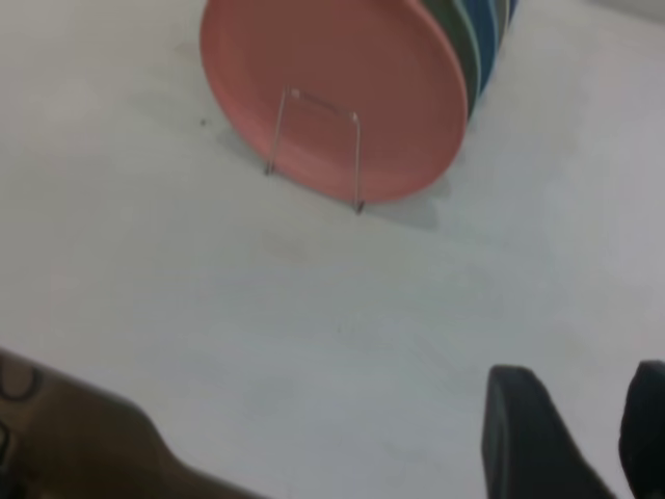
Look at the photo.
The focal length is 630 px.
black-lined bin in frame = No
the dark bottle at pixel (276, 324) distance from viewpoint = No dark bottle in this image
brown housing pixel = (73, 438)
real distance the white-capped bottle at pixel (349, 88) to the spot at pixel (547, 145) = No white-capped bottle in this image
